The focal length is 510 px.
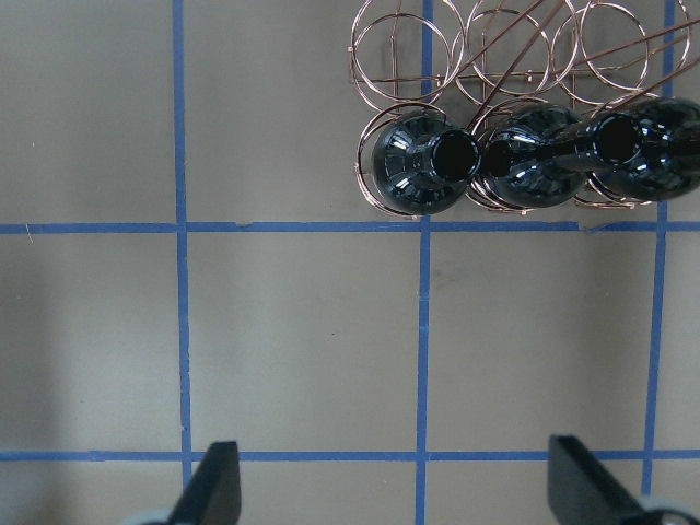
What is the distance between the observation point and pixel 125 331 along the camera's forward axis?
517 millimetres

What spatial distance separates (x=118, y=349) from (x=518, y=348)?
41.1 centimetres

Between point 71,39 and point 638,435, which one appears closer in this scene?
point 71,39

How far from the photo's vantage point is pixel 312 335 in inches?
20.36

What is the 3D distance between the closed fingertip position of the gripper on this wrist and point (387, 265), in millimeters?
356

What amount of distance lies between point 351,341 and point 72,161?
1.089 feet

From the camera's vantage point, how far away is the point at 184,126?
0.498 metres

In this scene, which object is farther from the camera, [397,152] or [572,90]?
[572,90]

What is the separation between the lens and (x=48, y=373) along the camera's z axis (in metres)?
0.520

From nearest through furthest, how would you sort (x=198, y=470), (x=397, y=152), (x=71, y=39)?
(x=198, y=470), (x=397, y=152), (x=71, y=39)

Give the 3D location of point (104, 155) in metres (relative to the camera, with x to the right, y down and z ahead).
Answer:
(-0.250, -0.103, 0.500)

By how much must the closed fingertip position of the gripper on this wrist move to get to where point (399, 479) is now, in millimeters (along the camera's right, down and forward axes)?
(35, 172, 371)

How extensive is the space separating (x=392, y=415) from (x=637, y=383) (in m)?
0.256

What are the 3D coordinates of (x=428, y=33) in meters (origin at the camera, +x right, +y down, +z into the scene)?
(0.070, -0.219, 0.490)

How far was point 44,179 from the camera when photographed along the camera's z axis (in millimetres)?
502

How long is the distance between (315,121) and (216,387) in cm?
28.9

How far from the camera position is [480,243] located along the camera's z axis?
1.669ft

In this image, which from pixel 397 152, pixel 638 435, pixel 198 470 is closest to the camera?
pixel 198 470

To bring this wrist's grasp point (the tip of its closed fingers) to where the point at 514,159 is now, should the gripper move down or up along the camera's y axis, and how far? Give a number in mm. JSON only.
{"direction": "up", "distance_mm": 127}

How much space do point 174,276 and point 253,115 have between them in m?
0.179

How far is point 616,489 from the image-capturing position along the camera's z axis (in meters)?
0.113

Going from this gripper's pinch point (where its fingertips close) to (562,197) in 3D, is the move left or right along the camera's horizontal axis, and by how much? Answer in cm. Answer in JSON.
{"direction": "right", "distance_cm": 12.8}

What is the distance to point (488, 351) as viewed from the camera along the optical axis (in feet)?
1.701

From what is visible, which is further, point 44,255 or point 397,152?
point 44,255

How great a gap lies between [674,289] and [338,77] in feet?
1.314

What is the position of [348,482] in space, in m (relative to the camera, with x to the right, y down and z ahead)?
(-0.009, 0.235, 0.531)

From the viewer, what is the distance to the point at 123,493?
533mm
